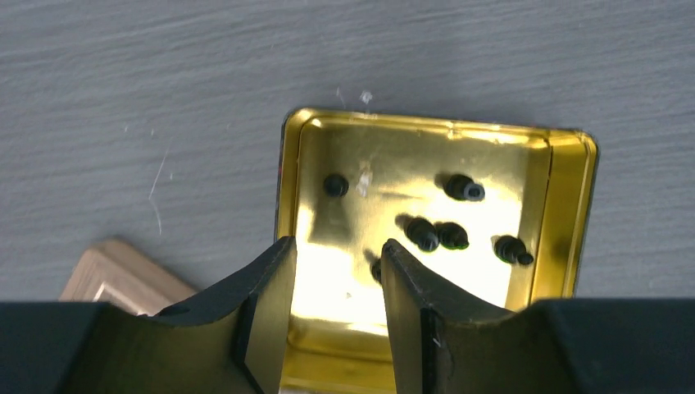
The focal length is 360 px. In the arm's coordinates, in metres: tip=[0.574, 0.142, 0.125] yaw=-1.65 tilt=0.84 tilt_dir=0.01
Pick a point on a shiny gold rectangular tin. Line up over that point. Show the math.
Shiny gold rectangular tin: at (389, 151)
Going straight down, the gripper lands at: (351, 221)
Error right in the picture ≈ 0.026 m
Error up in the picture ≈ 0.049 m
Picture right, in the arm's axes = (cos(yaw), sin(yaw)) = (cos(-1.65), sin(-1.65)) = (-0.079, -0.997)
Picture up, in the arm's axes = (-sin(yaw), cos(yaw)) = (0.997, -0.079)
Move = error right · picture right + error up · picture up = 0.026 · (-0.079, -0.997) + 0.049 · (0.997, -0.079) = (0.047, -0.030) m
Goal = tip + move = (0.574, 0.142) + (0.047, -0.030) = (0.621, 0.112) m
Distance to move = √(0.047² + (-0.030)²) = 0.056 m
Already lined up (within 0.02 m)? 0.056 ≥ 0.02, so no
